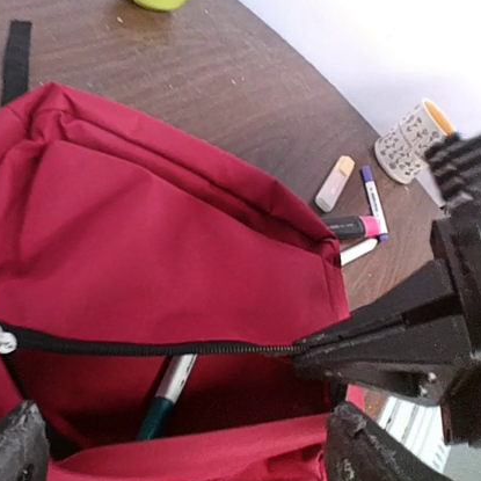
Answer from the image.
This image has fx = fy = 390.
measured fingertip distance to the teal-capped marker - 11.6 centimetres
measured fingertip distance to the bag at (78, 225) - 15.9 centimetres
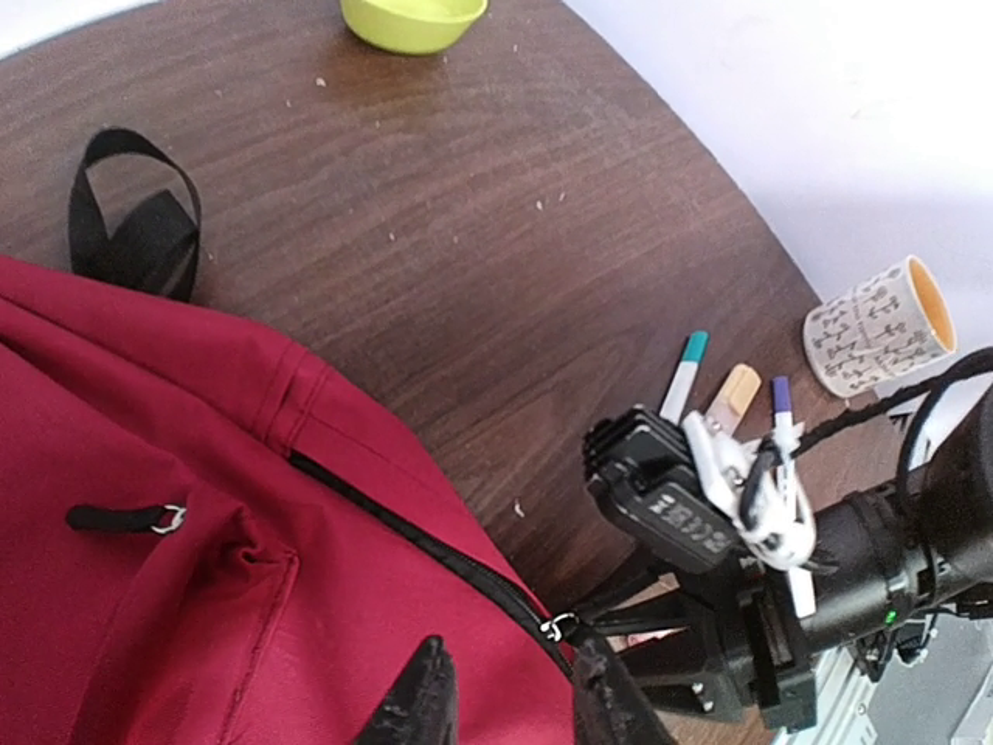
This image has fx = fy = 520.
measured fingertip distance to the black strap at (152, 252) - 20.0 centimetres
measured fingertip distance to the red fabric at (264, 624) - 11.3 centimetres
